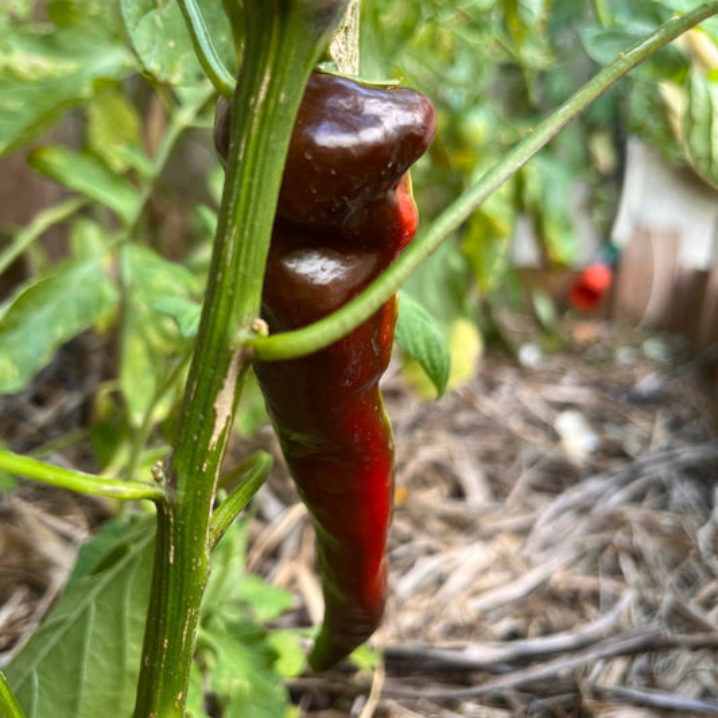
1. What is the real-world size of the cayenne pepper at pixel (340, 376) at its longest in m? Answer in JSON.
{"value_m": 0.135}
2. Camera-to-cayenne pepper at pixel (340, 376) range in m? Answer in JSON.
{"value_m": 0.284}
